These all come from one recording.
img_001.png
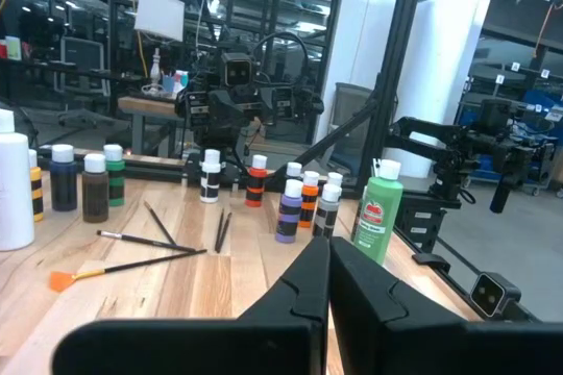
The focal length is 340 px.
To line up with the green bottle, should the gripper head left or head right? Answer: right
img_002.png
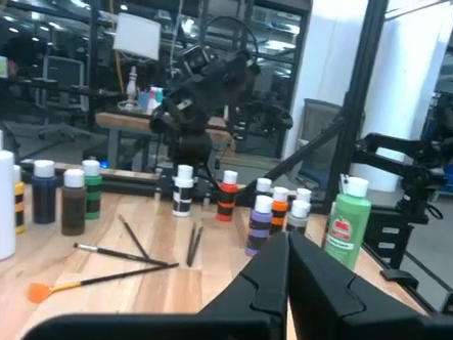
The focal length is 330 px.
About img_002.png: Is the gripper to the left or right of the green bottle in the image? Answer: left
